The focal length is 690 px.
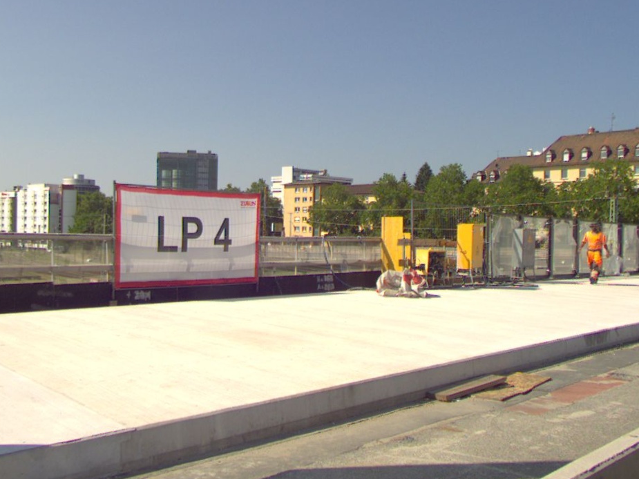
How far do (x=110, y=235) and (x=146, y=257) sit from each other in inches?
30.6

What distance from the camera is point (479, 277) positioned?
18734mm

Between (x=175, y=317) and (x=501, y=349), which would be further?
(x=175, y=317)

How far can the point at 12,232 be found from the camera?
393 inches

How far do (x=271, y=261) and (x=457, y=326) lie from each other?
5195 millimetres

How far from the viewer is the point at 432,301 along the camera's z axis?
1305cm

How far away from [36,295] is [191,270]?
3.07 meters

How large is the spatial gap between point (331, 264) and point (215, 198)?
328 cm

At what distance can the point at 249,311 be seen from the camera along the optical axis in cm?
1048

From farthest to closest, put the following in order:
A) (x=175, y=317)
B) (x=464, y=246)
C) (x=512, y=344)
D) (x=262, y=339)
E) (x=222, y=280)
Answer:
(x=464, y=246) > (x=222, y=280) > (x=175, y=317) > (x=512, y=344) > (x=262, y=339)

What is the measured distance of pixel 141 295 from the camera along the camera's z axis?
38.6 feet

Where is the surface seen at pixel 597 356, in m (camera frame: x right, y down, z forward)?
(3.62, 1.49, 9.78)

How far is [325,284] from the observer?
15518mm

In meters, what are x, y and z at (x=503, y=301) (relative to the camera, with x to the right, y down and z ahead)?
(3.39, 1.13, 13.63)

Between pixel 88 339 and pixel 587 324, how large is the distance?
24.4ft

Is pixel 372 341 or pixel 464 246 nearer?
pixel 372 341

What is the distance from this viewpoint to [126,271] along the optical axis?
11.5 meters

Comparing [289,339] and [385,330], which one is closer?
[289,339]

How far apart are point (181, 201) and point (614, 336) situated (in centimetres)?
723

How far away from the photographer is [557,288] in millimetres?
17640

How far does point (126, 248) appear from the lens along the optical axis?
1147 centimetres

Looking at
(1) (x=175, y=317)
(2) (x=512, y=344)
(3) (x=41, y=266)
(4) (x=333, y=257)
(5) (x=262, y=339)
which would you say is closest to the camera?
(5) (x=262, y=339)

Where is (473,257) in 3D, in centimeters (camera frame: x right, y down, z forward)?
(357, 41, 1701)
